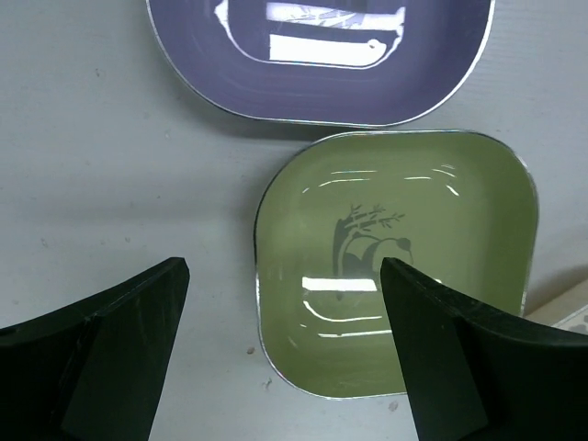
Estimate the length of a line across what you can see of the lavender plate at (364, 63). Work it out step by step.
Actual span ≈ 13.4 cm
Edge pixels: (171, 63), (475, 63)
Span in the image = 475 - 171 = 304 px
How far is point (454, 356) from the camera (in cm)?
8.3
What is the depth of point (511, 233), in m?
0.195
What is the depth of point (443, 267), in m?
0.219
